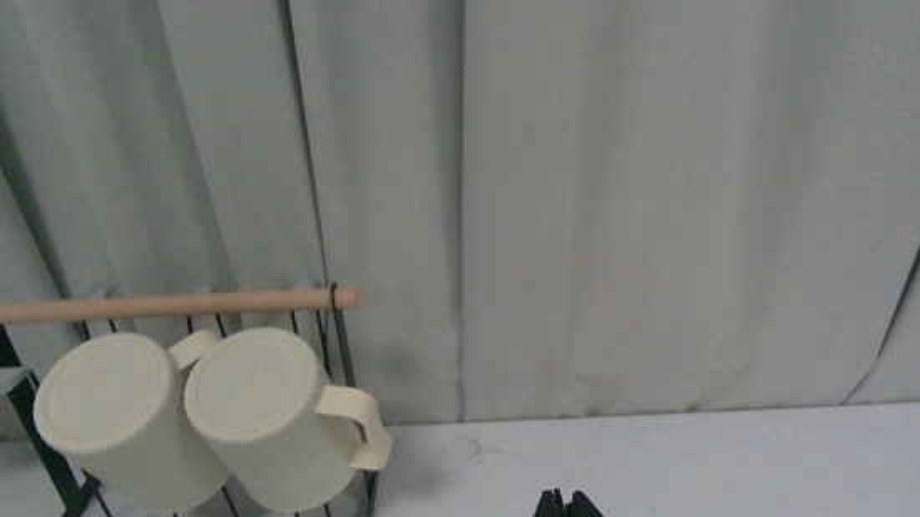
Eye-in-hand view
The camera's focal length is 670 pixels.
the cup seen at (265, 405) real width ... 7.5 centimeters
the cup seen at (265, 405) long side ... 11.8 centimeters
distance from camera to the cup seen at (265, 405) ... 35.8 centimeters
